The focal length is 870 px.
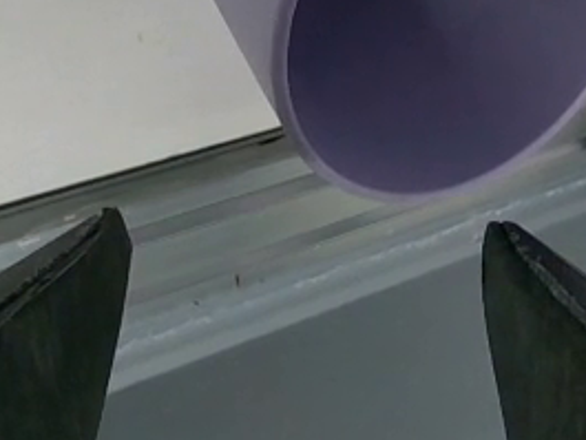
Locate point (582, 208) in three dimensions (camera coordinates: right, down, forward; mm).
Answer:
(150, -6, 442)

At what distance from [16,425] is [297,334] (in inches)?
11.76

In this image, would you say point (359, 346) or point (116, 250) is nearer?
point (116, 250)

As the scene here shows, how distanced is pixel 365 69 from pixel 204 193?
13.0 cm

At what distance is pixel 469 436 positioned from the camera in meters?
0.524

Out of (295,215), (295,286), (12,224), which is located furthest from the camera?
(295,286)

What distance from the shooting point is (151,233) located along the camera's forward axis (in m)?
0.330

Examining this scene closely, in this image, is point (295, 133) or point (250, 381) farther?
point (250, 381)

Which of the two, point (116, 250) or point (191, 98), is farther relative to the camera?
point (191, 98)

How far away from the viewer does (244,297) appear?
0.371 m

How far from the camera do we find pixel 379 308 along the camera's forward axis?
0.415m

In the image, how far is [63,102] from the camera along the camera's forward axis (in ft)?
0.937

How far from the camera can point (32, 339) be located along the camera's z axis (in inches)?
4.25

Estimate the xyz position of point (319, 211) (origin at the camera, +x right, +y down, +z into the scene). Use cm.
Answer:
(1.1, -0.4, 36.2)

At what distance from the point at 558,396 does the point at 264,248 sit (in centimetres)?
26.4

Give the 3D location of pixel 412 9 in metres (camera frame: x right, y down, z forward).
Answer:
(0.032, -0.056, 0.225)

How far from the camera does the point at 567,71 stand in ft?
0.644

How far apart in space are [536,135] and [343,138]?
0.153 feet

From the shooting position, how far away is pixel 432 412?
0.489 meters

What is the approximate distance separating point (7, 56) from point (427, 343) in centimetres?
26.5

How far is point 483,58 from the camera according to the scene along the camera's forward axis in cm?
20.9

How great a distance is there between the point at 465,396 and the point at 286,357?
13.9cm

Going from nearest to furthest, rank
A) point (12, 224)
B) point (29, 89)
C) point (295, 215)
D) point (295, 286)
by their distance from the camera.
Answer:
1. point (29, 89)
2. point (12, 224)
3. point (295, 215)
4. point (295, 286)
